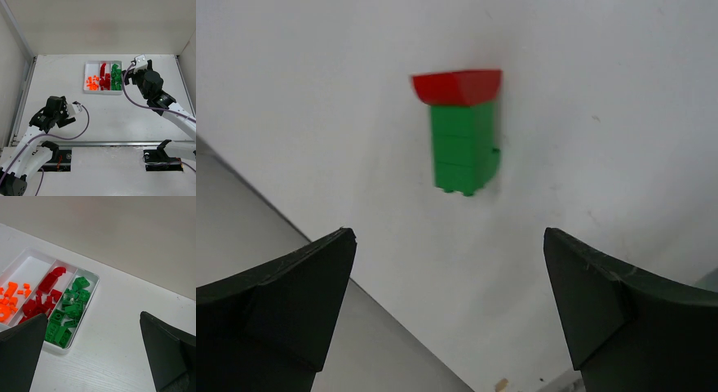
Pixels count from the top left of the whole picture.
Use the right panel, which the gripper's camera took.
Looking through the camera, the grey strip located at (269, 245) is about 50 centimetres away.
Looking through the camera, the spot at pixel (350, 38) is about 29 centimetres away.
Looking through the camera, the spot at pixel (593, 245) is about 24 centimetres away.
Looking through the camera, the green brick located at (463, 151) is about 21 centimetres away.
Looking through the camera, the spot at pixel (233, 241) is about 48 centimetres away.
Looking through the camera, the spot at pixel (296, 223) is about 46 centimetres away.
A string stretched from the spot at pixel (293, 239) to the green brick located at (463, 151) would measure 43 centimetres.
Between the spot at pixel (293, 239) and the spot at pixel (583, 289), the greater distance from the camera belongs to the spot at pixel (293, 239).
